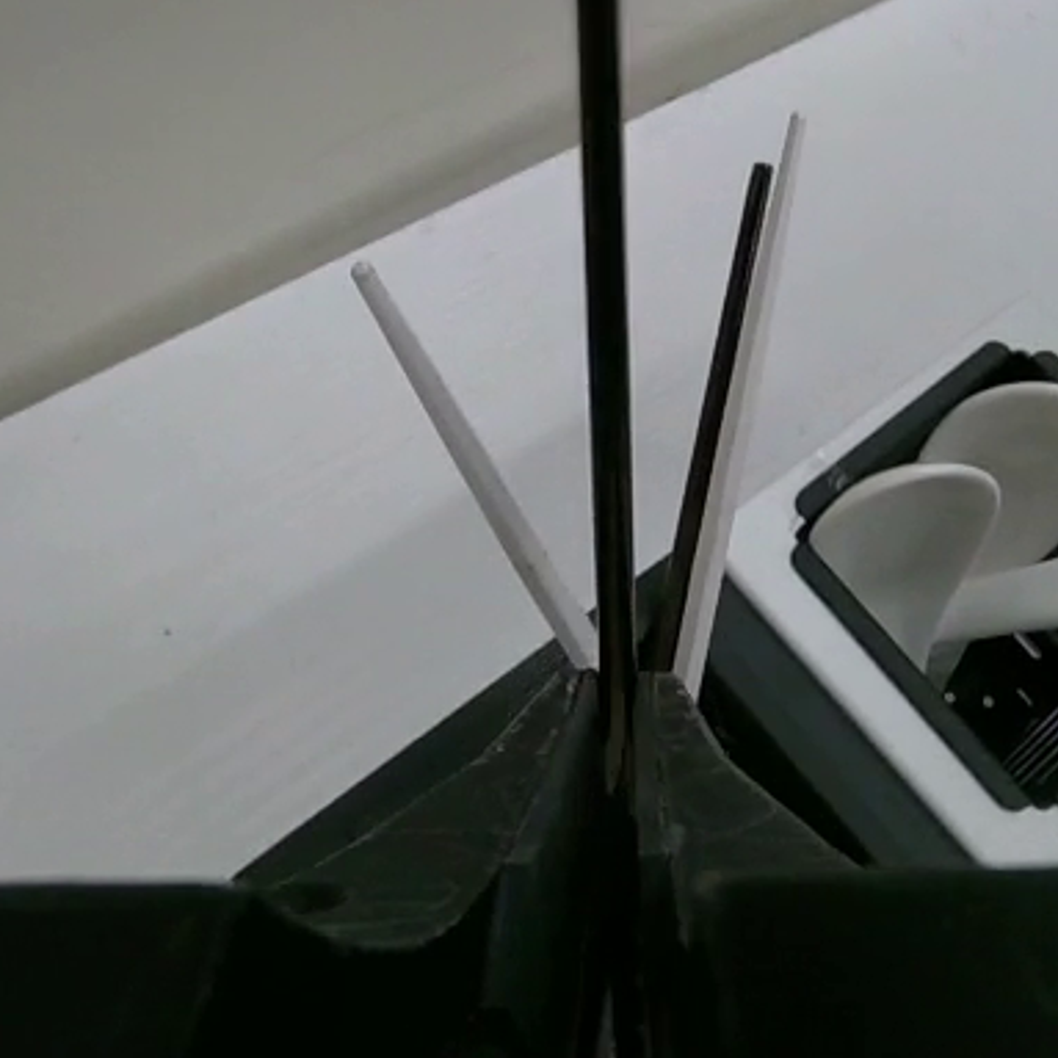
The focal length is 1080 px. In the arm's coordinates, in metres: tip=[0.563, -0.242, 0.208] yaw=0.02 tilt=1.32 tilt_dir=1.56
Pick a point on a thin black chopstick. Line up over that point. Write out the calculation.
Thin black chopstick: at (658, 650)
Where the gripper would land: (542, 893)
Error right in the picture ≈ 0.012 m
Error up in the picture ≈ 0.022 m
Picture right, in the arm's axes = (cos(yaw), sin(yaw)) = (cos(0.02), sin(0.02)) = (1.000, 0.020)
Picture up, in the arm's axes = (-sin(yaw), cos(yaw)) = (-0.020, 1.000)
Move = error right × picture right + error up × picture up = 0.012 × (1.000, 0.020) + 0.022 × (-0.020, 1.000) = (0.012, 0.022) m
New position = tip + move = (0.563, -0.242) + (0.012, 0.022) = (0.575, -0.220) m
Length of the move = √(0.012² + 0.022²) = 0.025 m
Lined up to begin with (within 0.02 m)? 0.025 ≥ 0.02, so no
